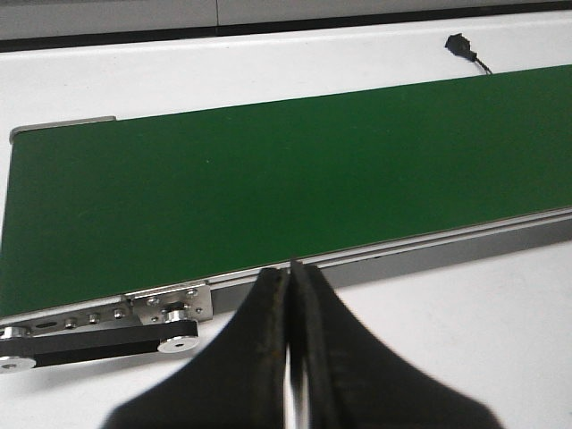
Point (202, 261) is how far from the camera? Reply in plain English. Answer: About 29.5 cm.
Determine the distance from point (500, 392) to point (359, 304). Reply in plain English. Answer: About 11.8 cm apart.
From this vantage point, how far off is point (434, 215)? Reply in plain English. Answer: The camera is 32.9 cm from point (434, 215).
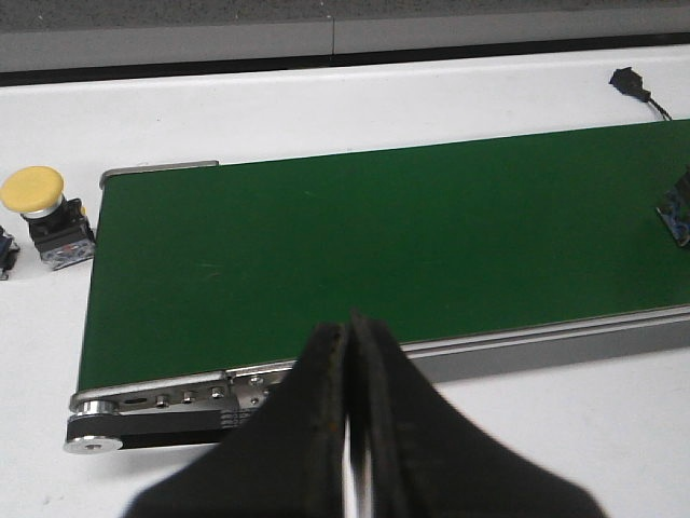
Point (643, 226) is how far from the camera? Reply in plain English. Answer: About 35.2 cm.
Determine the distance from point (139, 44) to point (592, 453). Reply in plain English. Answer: About 49.9 cm apart.
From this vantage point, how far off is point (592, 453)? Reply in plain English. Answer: The camera is 33.4 cm from point (592, 453).
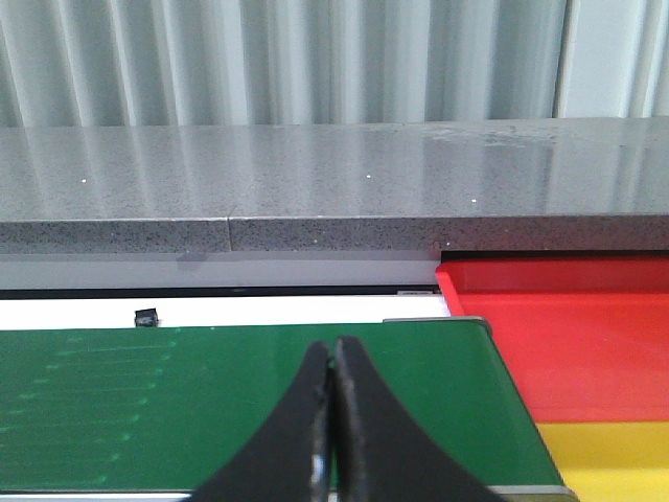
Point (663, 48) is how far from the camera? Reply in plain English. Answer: About 93.5 cm.
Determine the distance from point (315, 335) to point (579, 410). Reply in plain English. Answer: About 20.1 cm apart.
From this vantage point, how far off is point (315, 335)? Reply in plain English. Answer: The camera is 36.7 cm from point (315, 335).
